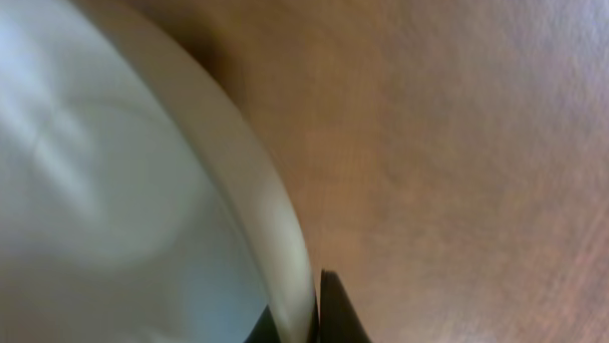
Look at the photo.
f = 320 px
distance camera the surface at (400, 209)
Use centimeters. about 14.5 cm
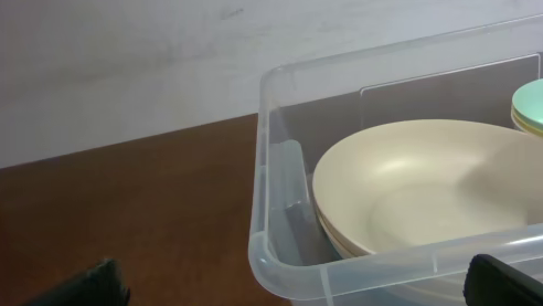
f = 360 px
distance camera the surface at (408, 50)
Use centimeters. about 35.0 cm
